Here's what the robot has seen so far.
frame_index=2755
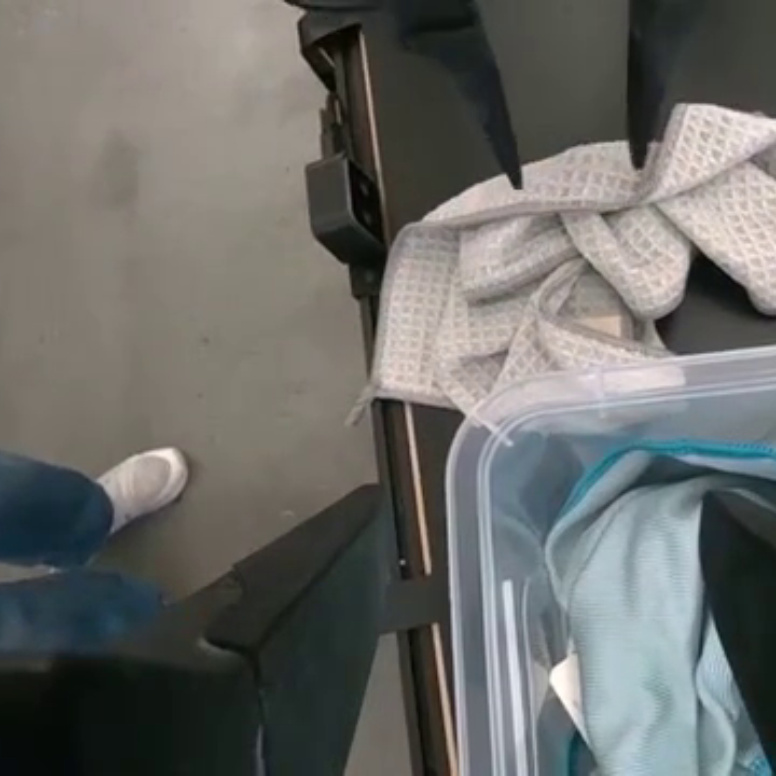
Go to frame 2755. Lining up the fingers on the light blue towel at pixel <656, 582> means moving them 5 cm right and 9 cm down.
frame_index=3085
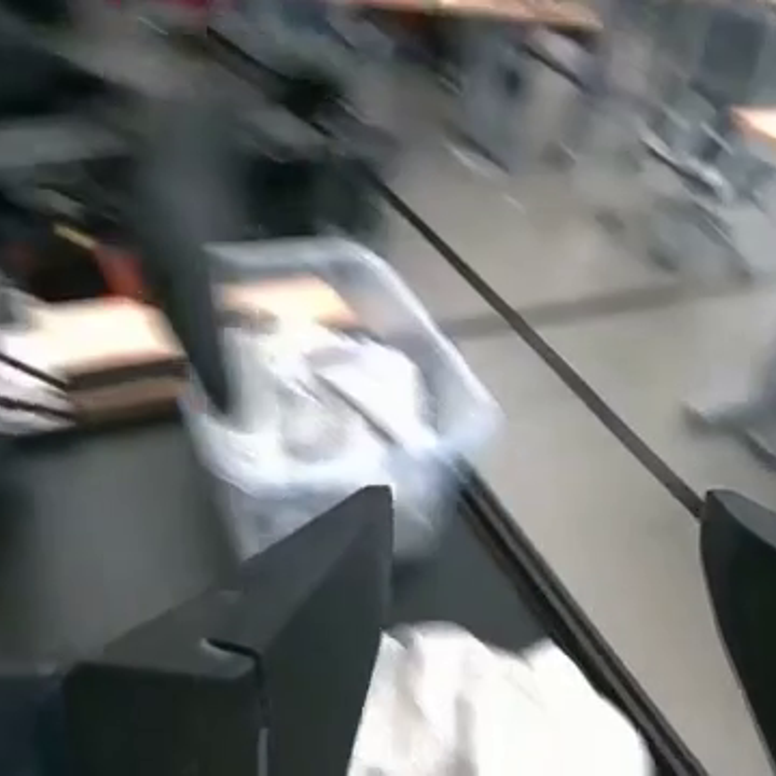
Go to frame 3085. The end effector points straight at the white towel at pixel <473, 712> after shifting 2 cm left and 27 cm down.
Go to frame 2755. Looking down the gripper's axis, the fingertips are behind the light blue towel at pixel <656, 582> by 11 cm.
